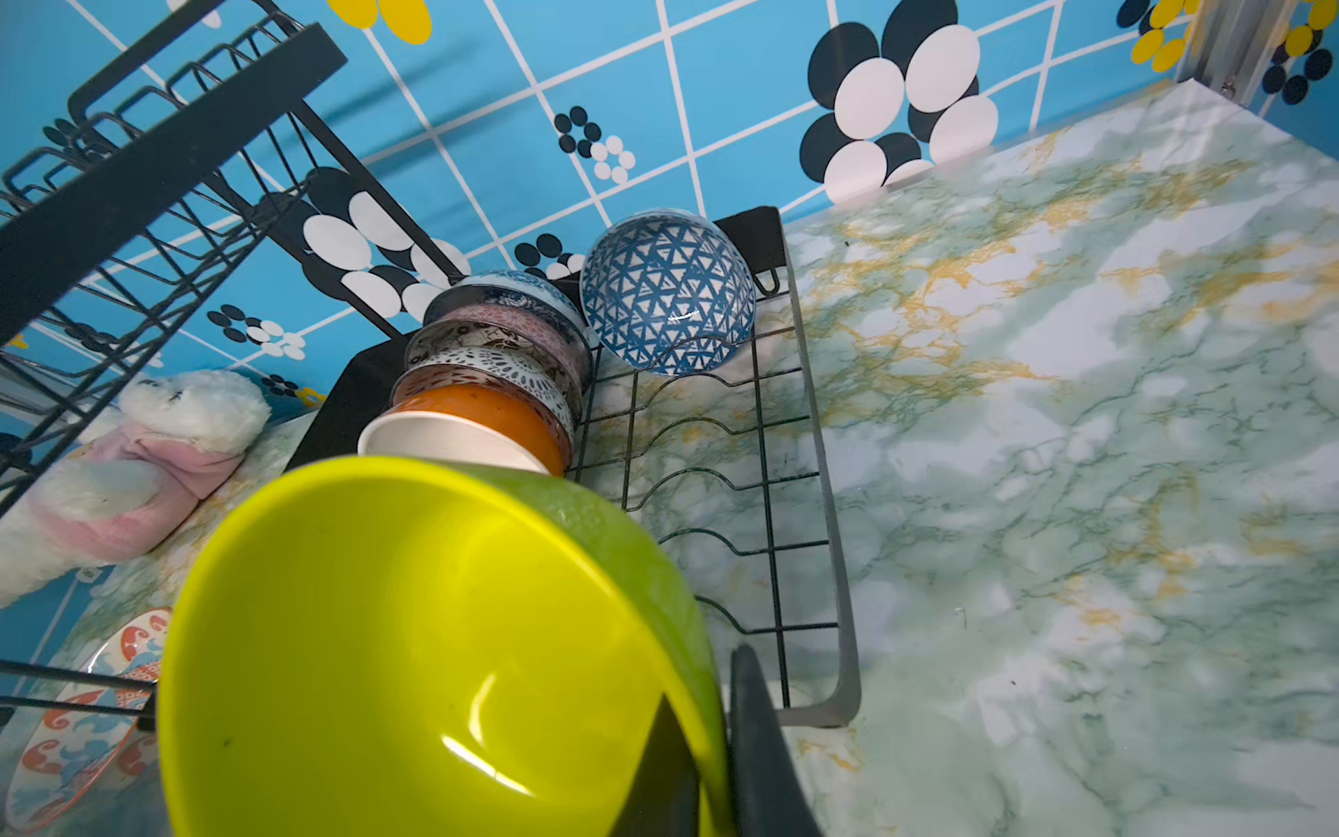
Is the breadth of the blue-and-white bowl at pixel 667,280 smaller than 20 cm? Yes
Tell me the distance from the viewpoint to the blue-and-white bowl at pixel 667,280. That's 30.8 cm.
